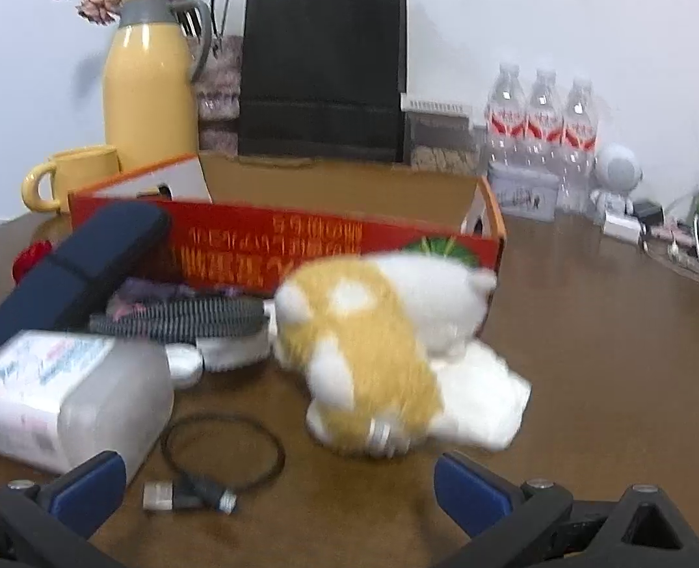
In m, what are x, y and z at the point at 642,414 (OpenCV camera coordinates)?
(0.180, 0.072, 0.248)

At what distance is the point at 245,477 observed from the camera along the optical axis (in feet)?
0.614

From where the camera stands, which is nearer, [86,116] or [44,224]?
[44,224]

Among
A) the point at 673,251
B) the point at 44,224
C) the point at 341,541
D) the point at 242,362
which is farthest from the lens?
the point at 673,251

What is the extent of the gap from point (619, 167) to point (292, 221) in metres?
0.605

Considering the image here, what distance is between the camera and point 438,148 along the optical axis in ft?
2.225

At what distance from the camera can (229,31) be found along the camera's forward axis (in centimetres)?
78.0

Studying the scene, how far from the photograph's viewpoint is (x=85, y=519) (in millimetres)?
91

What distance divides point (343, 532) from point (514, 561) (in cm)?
11.7

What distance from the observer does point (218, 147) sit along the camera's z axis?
0.764m

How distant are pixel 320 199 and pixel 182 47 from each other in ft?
1.052

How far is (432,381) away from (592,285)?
32.2 cm

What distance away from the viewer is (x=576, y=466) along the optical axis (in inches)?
8.14

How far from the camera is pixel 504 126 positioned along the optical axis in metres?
0.706

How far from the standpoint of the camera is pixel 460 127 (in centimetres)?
65.3

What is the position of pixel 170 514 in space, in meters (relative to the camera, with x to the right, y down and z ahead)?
(-0.068, 0.089, 0.164)

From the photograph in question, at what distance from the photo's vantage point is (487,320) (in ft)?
1.131

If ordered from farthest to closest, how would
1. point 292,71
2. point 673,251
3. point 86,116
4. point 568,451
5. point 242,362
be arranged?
point 86,116 → point 292,71 → point 673,251 → point 242,362 → point 568,451

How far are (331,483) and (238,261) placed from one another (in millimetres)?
181

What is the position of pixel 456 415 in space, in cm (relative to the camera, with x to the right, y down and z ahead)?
(5.2, 6.1, 22.0)

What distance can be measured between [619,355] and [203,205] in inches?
12.26

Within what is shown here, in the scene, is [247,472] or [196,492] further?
[247,472]
